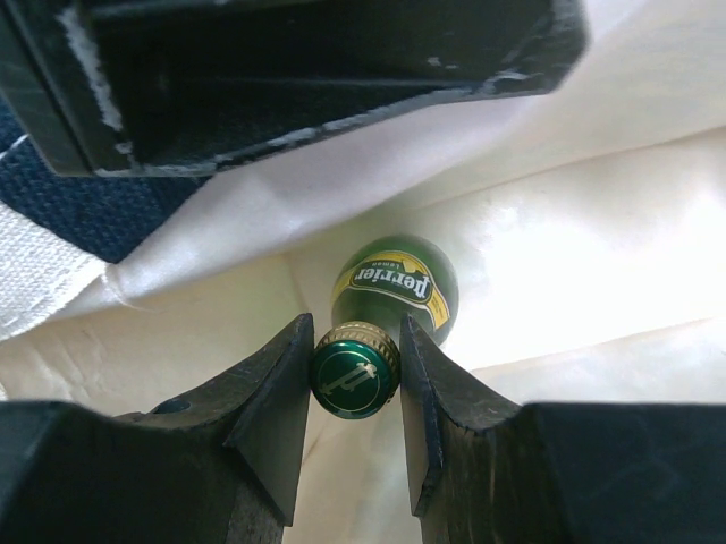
Question: how far away is the spot at (648,103) from the camera in this shot
No need to be exact.
Answer: 200 mm.

Question: Which is the closer of the two, the spot at (286,230) or the spot at (422,269)?
Answer: The spot at (286,230).

Question: depth of the spot at (134,357)
No need to be exact.
Answer: 144 mm.

